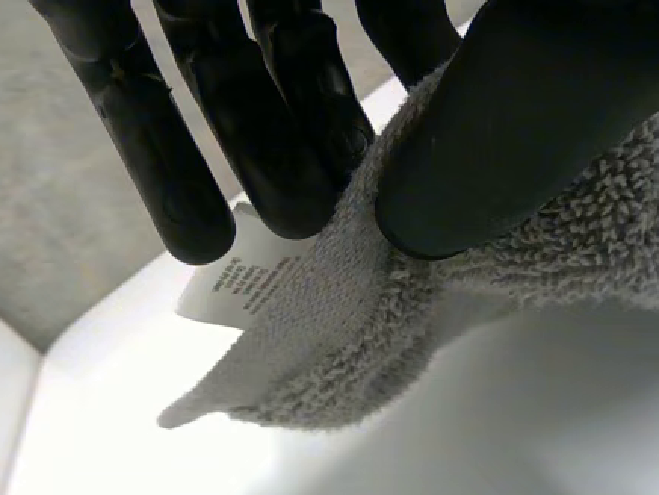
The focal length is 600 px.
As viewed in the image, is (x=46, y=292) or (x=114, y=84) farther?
(x=46, y=292)

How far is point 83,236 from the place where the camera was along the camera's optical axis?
620 mm

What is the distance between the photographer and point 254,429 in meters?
0.323

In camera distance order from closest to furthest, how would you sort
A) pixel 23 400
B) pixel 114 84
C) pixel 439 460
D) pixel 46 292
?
pixel 114 84 < pixel 439 460 < pixel 23 400 < pixel 46 292

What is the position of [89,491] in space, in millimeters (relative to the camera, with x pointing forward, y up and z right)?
(370, -148, -146)

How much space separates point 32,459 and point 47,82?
0.336 metres

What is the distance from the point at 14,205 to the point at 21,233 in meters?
0.030

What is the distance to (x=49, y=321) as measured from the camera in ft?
2.085

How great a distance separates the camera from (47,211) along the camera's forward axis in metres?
0.603

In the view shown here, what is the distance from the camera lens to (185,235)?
0.132 metres

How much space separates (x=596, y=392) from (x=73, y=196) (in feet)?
1.750

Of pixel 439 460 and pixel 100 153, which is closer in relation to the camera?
pixel 439 460

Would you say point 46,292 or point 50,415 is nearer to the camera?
point 50,415

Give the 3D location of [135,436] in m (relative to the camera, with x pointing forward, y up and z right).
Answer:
(0.389, -0.122, -0.125)

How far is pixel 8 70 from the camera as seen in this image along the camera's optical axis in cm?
55.6

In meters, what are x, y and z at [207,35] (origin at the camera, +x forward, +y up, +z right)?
(0.134, 0.048, -0.027)

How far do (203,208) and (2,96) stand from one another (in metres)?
0.525

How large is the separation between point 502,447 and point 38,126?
1.726 ft

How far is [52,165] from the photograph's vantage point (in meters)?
0.591

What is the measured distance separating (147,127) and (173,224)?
2.2 cm

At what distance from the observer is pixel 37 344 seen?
2.064 ft

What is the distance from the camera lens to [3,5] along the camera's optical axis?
1.767 ft

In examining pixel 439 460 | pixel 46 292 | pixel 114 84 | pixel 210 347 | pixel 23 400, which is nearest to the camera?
pixel 114 84
